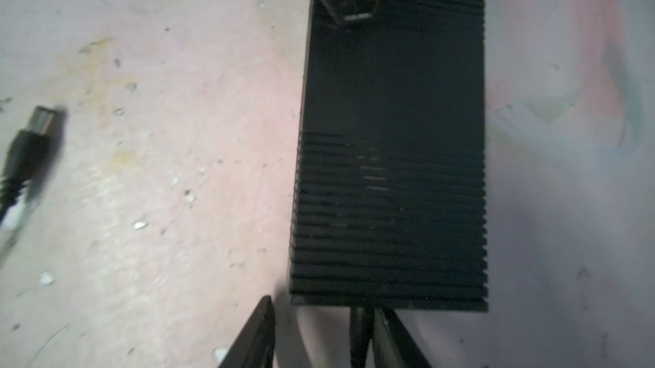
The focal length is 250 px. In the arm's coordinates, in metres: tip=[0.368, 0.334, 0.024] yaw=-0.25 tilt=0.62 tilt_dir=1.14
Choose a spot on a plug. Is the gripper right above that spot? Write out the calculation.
Plug: pixel (359, 324)
Where the gripper would land: (313, 300)
Gap right in the picture ≈ 0.014 m
Gap up in the picture ≈ -0.002 m
Picture right, in the arm's axes = (cos(yaw), sin(yaw)) = (cos(-0.25), sin(-0.25)) = (0.969, -0.247)
Picture up, in the arm's axes = (-sin(yaw), cos(yaw)) = (0.247, 0.969)
Move = gap right · picture right + gap up · picture up = 0.014 · (0.969, -0.247) + (-0.002) · (0.247, 0.969) = (0.013, -0.005) m
Goal = tip + move = (0.368, 0.334) + (0.013, -0.005) = (0.381, 0.329) m
Distance to move = √(0.013² + (-0.005)²) = 0.014 m
Lined up (within 0.02 m)? 0.014 < 0.02, so yes
